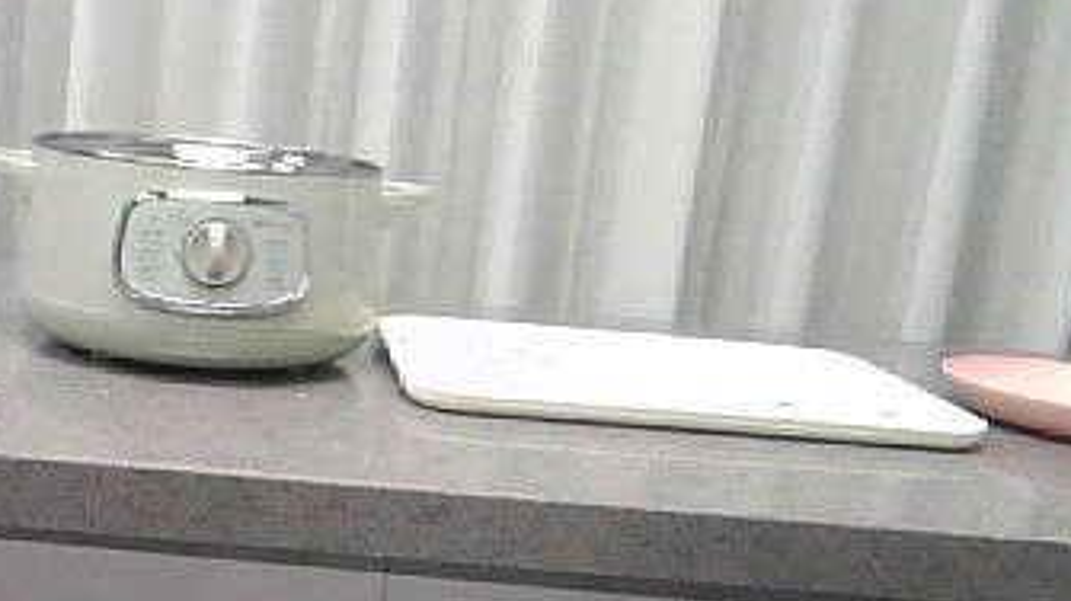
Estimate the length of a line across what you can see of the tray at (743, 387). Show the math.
True span ≈ 39.0 cm
Edge pixels: (388, 360), (949, 403)
Span in pixels = √((949 − 388)² + (403 − 360)²) = 563 px
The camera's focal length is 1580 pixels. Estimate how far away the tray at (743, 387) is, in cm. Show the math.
Distance from the camera = focal length × true span / span in pixels = 1580 × 39.0 / 563 = 109.4 cm
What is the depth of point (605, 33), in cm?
141.9
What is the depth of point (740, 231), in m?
1.456
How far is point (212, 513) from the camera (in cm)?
81.5
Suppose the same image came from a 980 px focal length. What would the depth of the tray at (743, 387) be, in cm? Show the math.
Distance from the camera = focal length × true span / span in pixels = 980 × 39.0 / 563 = 67.9 cm
